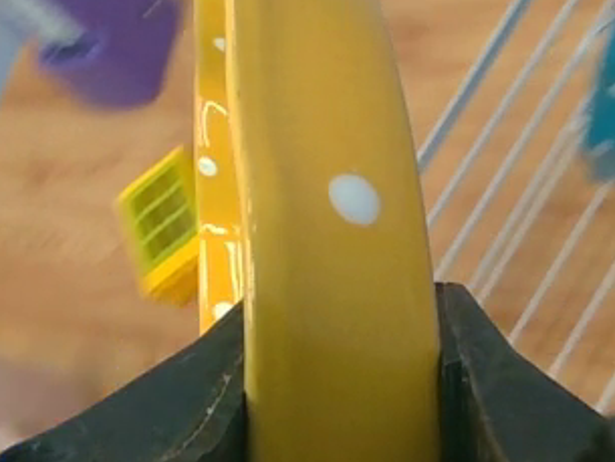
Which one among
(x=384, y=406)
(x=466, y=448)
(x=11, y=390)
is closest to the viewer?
(x=466, y=448)

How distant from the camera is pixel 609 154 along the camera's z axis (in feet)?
1.207

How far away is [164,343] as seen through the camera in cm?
64.7

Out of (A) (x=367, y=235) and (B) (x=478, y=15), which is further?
(B) (x=478, y=15)

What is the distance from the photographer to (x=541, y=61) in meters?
0.553

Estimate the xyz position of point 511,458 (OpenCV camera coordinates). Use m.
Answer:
(0.017, 0.018, 0.070)

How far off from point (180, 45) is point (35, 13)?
4.89 inches

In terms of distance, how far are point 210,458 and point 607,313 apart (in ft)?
1.420

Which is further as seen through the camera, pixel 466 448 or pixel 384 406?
pixel 384 406

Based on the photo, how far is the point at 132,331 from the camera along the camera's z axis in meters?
0.670

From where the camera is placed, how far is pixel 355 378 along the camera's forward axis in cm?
9.6

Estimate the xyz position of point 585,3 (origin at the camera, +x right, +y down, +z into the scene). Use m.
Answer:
(0.185, -0.151, 0.549)

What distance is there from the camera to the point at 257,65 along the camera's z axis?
107 mm

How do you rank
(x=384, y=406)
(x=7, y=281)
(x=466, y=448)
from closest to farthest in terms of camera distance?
1. (x=466, y=448)
2. (x=384, y=406)
3. (x=7, y=281)

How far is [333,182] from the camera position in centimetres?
10.3

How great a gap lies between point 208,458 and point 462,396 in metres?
0.030

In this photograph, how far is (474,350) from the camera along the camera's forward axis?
0.342ft

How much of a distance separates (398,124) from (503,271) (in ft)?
1.382

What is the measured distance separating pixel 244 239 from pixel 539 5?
1.719 feet

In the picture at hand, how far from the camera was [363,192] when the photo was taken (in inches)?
4.12

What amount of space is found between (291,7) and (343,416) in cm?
5.2

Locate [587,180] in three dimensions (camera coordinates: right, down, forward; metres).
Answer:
(0.170, -0.030, 0.506)
